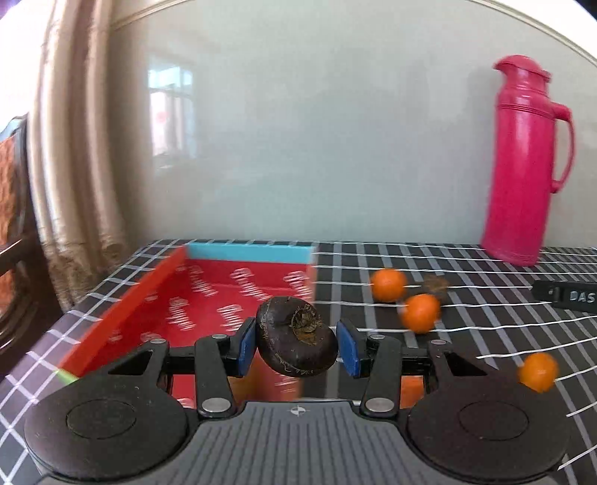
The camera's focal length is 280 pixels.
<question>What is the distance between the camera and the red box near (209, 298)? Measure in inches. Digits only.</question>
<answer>13.1</answer>
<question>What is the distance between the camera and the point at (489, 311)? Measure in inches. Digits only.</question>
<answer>11.3</answer>
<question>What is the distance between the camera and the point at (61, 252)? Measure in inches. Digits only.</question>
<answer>16.8</answer>
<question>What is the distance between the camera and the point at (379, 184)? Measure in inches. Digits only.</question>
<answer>19.3</answer>
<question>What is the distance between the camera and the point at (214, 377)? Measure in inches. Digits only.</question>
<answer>2.9</answer>
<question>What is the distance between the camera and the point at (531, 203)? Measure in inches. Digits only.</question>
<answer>14.0</answer>
